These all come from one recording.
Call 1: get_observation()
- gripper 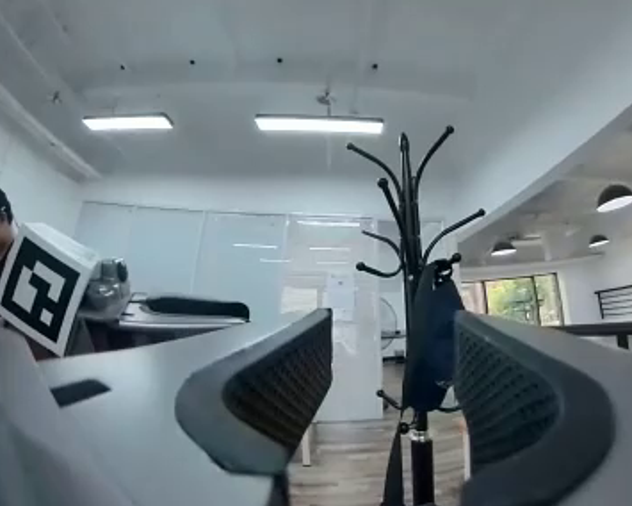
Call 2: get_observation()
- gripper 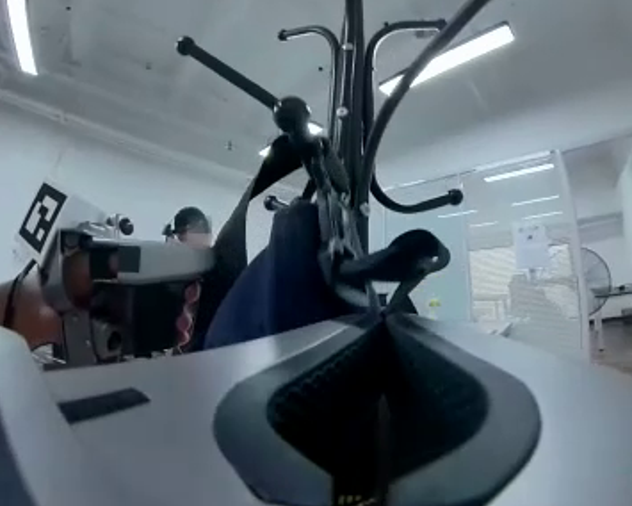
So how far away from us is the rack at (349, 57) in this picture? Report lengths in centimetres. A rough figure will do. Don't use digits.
twenty-six centimetres
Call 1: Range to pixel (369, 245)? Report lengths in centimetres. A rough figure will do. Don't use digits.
three hundred twenty-one centimetres
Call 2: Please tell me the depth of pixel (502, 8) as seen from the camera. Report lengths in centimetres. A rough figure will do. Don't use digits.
one hundred thirty-three centimetres
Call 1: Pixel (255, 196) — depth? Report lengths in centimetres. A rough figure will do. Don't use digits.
three hundred forty-nine centimetres
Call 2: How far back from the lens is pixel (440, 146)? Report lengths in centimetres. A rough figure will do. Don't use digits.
two hundred seventy-seven centimetres
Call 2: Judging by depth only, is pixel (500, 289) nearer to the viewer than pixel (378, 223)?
yep
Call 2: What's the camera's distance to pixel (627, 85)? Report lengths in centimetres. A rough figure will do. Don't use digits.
one hundred five centimetres
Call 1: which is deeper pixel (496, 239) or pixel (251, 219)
pixel (496, 239)
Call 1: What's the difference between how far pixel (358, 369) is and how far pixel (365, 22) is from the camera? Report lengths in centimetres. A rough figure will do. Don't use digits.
one hundred thirteen centimetres
